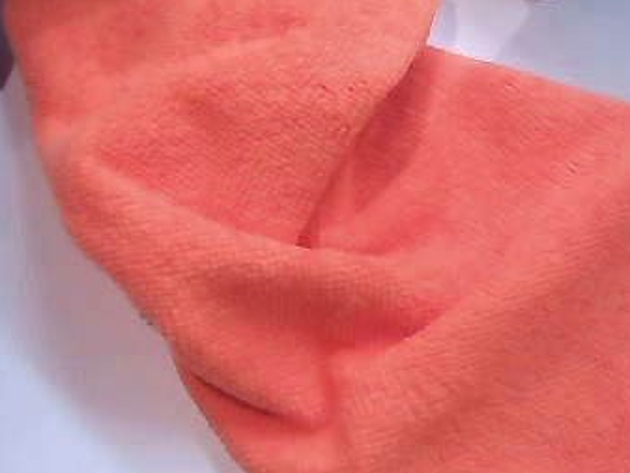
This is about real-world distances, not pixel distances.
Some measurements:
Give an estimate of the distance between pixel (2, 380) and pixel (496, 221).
146 millimeters

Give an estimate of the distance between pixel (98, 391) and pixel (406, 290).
90 millimeters

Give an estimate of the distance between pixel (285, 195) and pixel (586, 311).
83 millimeters

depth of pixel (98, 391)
231 millimeters

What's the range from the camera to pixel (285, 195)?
213 millimeters

